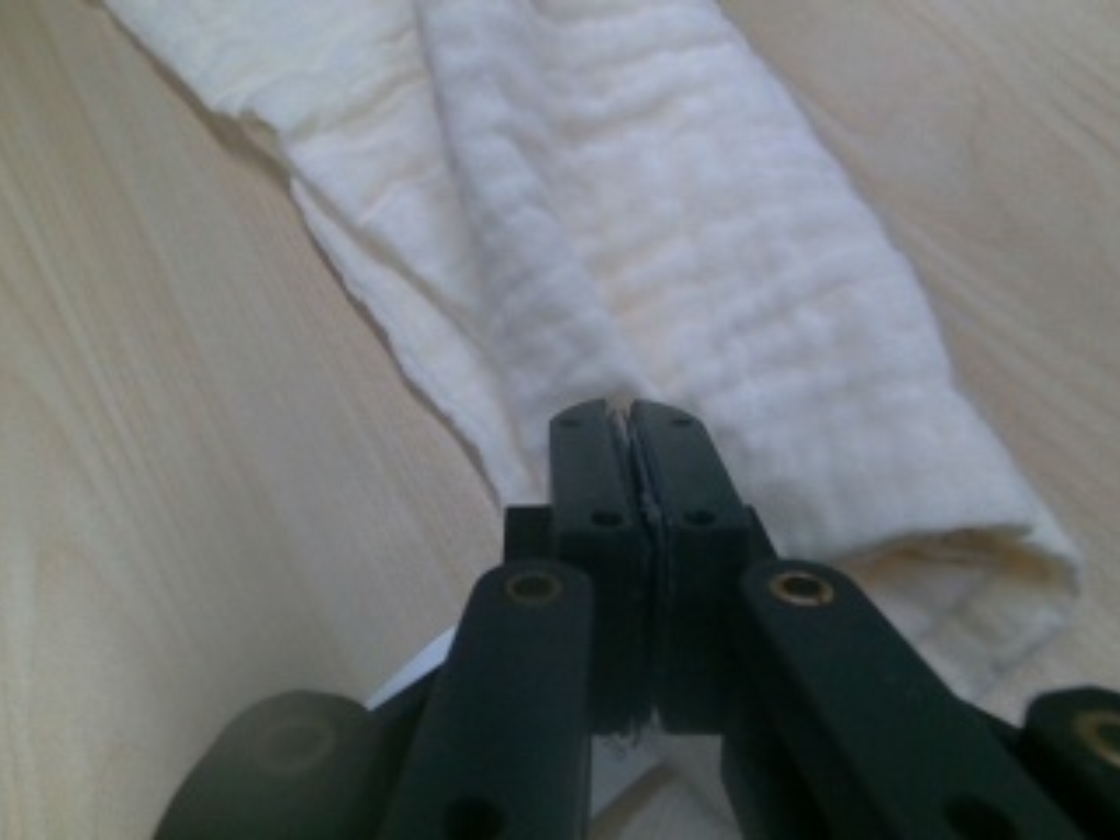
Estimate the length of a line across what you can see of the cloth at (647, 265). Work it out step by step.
Real span ≈ 7.8 cm
Edges: (451, 422), (815, 132)
Span in pixels = √((815 − 451)² + (422 − 132)²) = 465 px
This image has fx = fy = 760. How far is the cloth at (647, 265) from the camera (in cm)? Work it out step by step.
Distance from the camera = focal length × real span / span in pixels = 760 × 7.8 / 465 = 12.7 cm
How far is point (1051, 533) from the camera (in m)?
0.093
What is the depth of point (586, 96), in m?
0.146
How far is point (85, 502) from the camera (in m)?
0.133
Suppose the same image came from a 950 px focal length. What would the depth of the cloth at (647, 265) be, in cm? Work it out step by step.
Distance from the camera = focal length × real span / span in pixels = 950 × 7.8 / 465 = 15.9 cm
